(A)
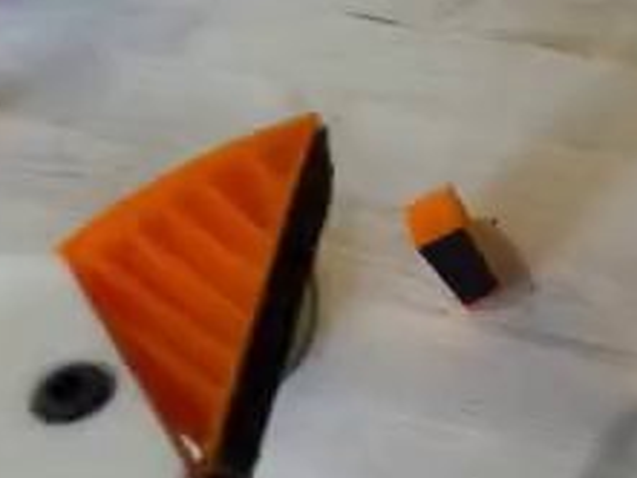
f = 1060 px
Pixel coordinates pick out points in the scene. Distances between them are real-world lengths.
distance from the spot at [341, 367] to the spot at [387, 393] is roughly 2.4 centimeters
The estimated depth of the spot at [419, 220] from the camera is 38.8 centimeters.
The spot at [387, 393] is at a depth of 45.4 centimeters.
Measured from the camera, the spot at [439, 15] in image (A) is 50.7 centimeters away.
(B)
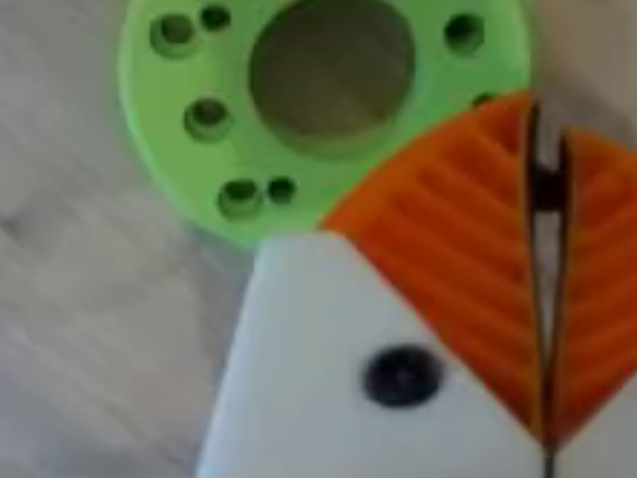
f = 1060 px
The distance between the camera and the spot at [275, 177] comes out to 23.6 centimeters.
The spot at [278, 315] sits 15.6 centimeters from the camera.
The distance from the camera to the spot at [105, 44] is 23.7 centimeters.
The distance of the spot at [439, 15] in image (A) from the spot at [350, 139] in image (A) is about 7.6 centimeters.
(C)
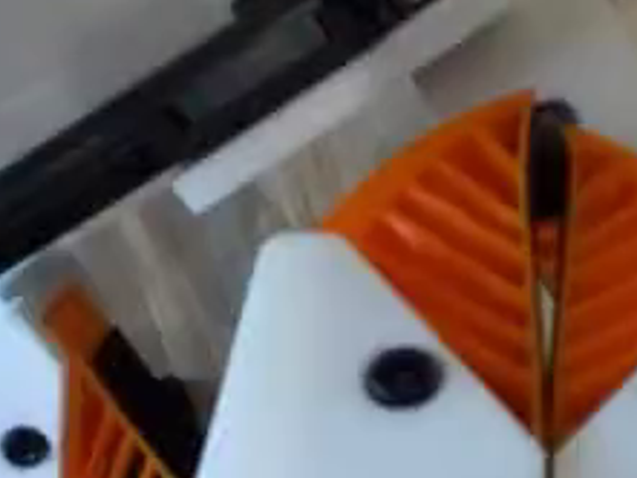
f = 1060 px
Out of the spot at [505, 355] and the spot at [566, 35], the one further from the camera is the spot at [566, 35].
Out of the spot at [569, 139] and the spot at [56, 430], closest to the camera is the spot at [569, 139].
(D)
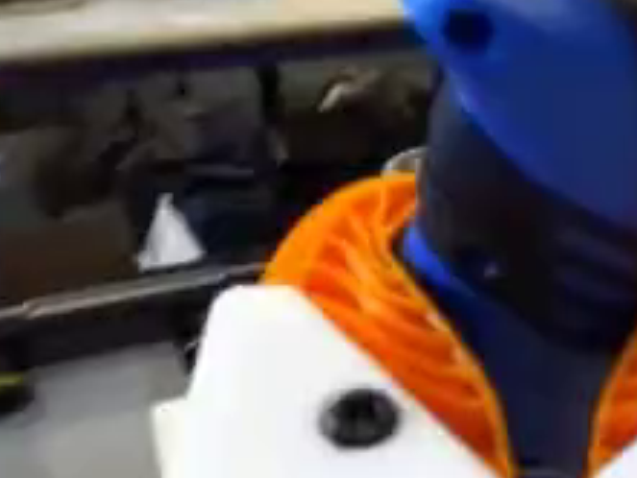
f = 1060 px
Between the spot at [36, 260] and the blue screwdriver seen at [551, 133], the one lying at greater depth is the spot at [36, 260].
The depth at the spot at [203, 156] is 250.7 centimeters.
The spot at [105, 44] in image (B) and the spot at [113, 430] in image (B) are 9.4 centimeters apart.
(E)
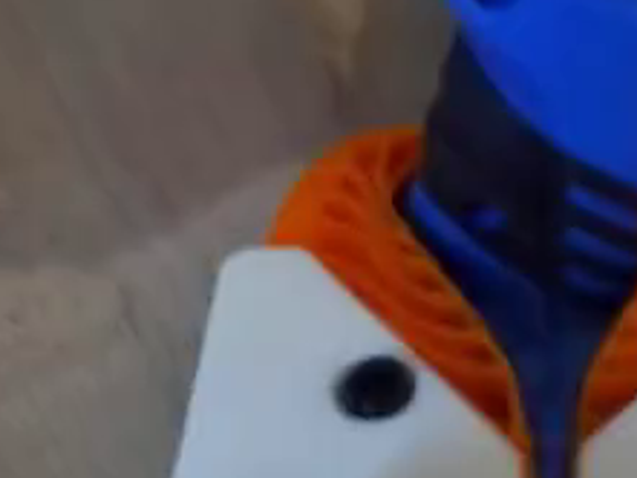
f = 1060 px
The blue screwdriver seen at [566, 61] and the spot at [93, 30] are 7.4 centimeters apart.
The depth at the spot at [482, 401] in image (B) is 14.1 centimeters.
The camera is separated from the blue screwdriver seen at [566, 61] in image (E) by 15.4 centimeters.
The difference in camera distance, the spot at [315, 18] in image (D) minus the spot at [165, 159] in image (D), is -66.7 centimeters.
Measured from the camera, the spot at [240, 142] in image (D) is 256.4 centimeters away.
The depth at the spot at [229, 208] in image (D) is 235.7 centimeters.
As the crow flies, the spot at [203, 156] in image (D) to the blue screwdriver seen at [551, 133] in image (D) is 237.7 centimeters.
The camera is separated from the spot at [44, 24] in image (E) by 16.9 centimeters.
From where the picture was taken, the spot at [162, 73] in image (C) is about 19.3 centimeters away.
